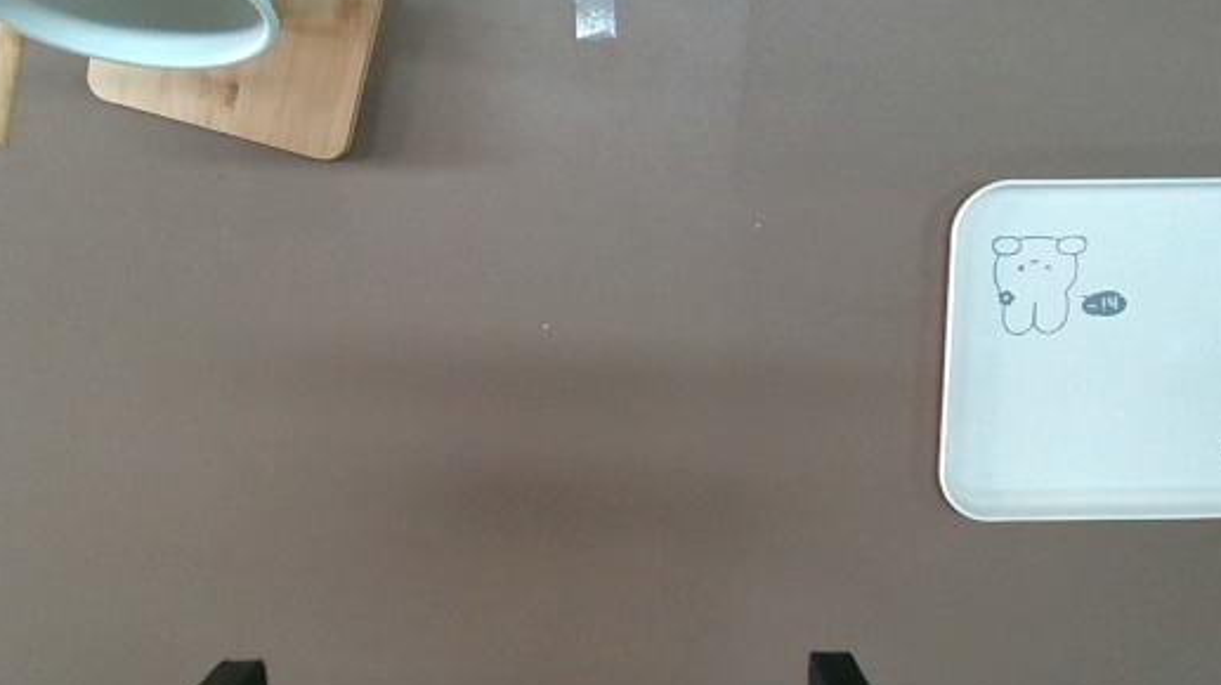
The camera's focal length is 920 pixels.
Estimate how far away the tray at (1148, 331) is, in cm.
59.6
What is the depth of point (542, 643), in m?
0.615
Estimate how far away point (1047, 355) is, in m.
0.578
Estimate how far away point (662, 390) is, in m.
0.586
